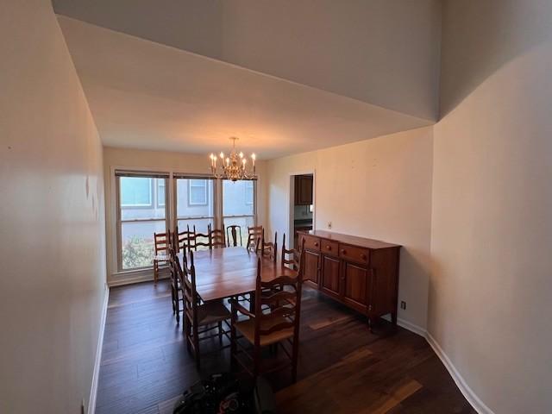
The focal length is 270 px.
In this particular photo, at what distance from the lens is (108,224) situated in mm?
4594

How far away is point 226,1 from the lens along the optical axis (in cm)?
163

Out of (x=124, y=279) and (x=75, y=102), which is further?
(x=124, y=279)

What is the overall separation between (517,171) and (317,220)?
3.21 metres

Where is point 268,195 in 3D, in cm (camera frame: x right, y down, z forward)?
(-17, -27, 621)

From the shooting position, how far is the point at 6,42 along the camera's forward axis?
2.42 ft

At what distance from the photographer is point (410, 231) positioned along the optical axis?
324cm

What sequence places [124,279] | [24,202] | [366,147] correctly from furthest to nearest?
1. [124,279]
2. [366,147]
3. [24,202]

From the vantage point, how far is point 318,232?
14.5 ft

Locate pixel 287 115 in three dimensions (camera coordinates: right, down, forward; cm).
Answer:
(11, -91, 264)

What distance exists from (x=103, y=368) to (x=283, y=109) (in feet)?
9.63

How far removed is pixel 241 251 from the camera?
13.5 feet

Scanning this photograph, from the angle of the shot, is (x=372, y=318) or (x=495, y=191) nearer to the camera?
(x=495, y=191)

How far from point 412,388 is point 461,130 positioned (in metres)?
2.32

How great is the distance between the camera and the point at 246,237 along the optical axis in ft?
20.6

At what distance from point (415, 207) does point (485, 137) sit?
1195 mm

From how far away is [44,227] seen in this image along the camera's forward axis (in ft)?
3.38

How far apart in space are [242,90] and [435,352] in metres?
3.16

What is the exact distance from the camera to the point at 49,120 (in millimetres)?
1159

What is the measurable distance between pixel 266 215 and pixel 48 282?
5219mm

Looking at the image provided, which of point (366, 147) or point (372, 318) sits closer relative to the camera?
point (372, 318)

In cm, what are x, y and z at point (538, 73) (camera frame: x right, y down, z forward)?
(163, -83, 166)

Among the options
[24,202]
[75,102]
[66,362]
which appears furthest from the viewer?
[75,102]
